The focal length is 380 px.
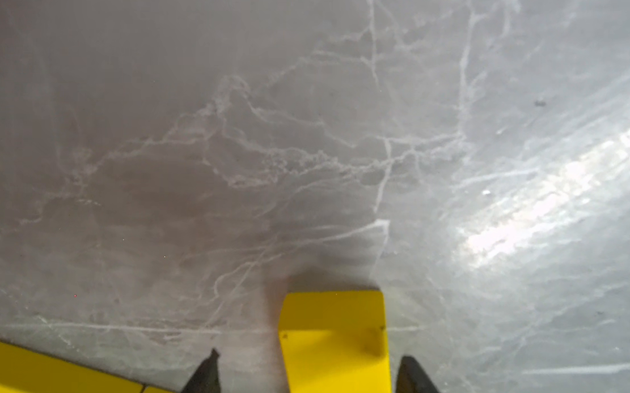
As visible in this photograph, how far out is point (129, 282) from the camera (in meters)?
0.127

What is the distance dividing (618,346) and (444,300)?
0.051 metres

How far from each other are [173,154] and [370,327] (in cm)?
6.9

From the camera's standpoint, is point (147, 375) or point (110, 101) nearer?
point (110, 101)

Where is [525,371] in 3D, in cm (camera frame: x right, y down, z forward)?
(6.5, 5.0, 12.4)

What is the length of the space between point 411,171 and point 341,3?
4.2 centimetres

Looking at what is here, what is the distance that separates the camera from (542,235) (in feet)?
0.336

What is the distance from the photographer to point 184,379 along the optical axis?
0.471 ft

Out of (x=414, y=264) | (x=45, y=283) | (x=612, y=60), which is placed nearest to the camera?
(x=612, y=60)

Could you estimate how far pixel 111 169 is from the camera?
10.9 centimetres

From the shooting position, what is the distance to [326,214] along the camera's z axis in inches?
4.23

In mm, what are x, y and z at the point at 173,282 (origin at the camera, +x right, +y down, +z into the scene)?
(-46, 25, 125)

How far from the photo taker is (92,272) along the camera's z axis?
12.7cm

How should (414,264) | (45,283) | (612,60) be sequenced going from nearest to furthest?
(612,60) → (414,264) → (45,283)

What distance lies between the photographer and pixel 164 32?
91 mm

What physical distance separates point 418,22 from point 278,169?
4.9cm

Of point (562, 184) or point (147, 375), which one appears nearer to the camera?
point (562, 184)

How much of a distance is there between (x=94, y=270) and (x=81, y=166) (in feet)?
0.116

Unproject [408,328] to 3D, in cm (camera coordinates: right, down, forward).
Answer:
(2.9, 3.8, 12.2)

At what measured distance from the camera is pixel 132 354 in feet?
0.463

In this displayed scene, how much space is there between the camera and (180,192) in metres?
0.110

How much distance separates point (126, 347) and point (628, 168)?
0.529 ft
